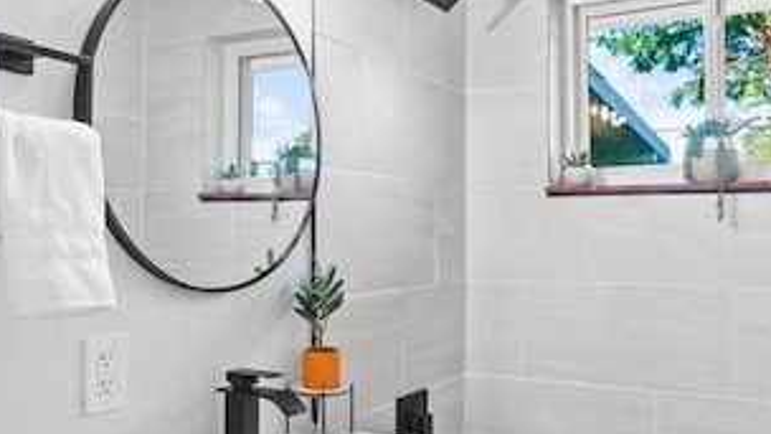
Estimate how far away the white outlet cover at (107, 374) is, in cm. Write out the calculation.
Endpoints: (104, 332), (104, 412)
Actual size ≈ 13.3 cm
Size in the image = 412 − 332 = 80 px
Focal length ≈ 800 px
Distance from the camera = focal length × actual size ÷ size in the image = 800 × 13.3 ÷ 80 = 133.0 cm
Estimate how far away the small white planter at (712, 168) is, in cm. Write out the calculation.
Endpoints: (689, 168), (741, 168)
Actual size ≈ 14.8 cm
Size in the image = 741 − 689 = 52 px
Distance from the camera = focal length × actual size ÷ size in the image = 800 × 14.8 ÷ 52 = 227.7 cm
